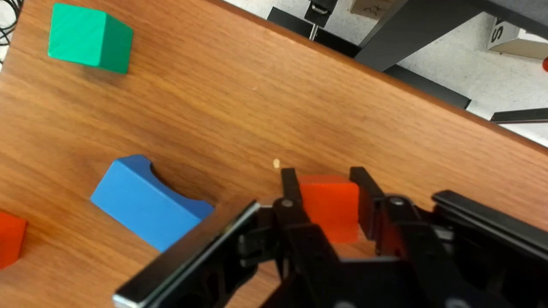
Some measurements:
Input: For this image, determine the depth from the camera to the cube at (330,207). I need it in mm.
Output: ~153 mm.
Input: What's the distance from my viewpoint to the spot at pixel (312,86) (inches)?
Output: ~7.3 in.
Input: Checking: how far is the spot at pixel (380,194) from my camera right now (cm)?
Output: ~13.6 cm.
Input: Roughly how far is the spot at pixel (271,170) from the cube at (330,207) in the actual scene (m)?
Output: ~0.052 m.
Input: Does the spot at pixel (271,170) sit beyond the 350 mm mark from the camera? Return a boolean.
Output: False
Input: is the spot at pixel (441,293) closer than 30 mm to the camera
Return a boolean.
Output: False
